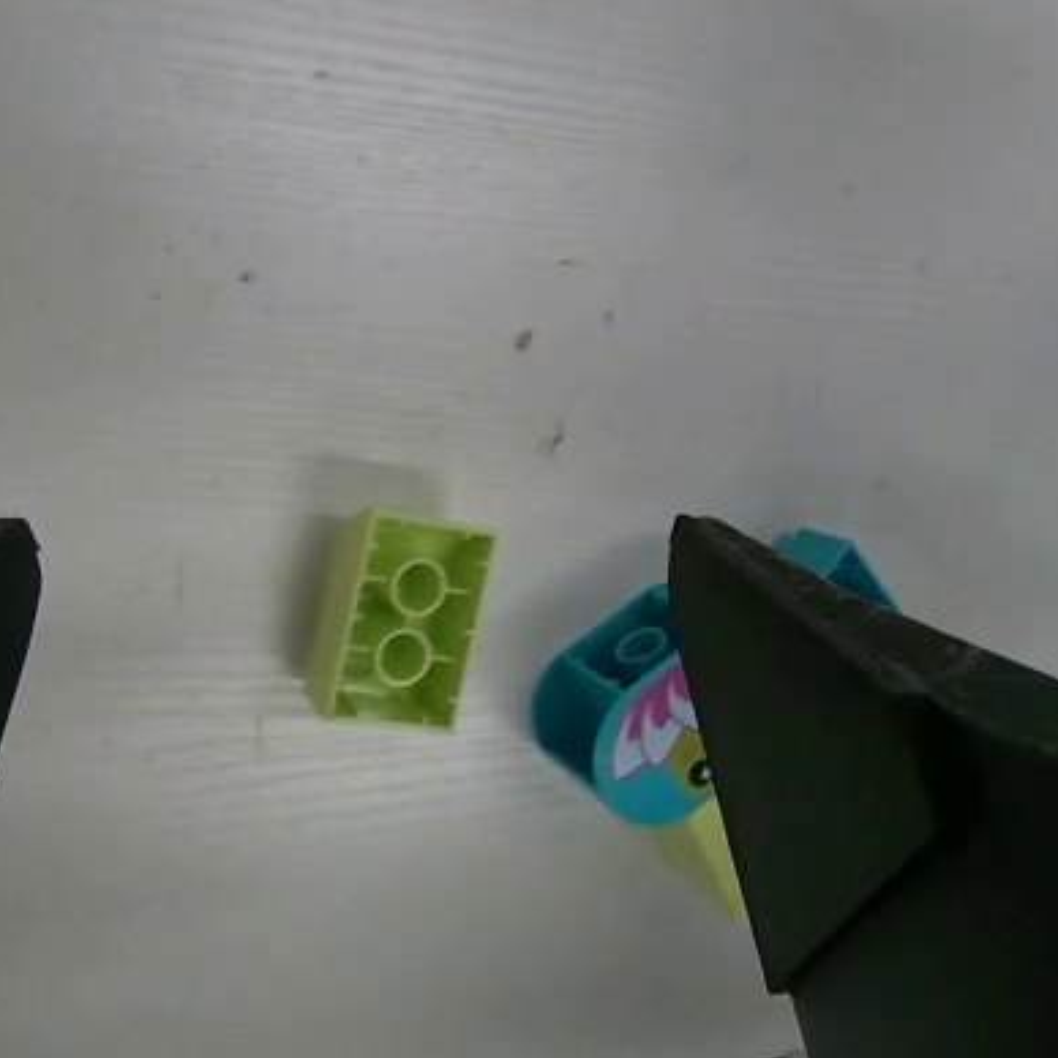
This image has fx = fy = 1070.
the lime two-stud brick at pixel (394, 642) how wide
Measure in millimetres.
34 millimetres
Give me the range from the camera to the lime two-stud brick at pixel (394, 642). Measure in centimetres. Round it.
24 centimetres
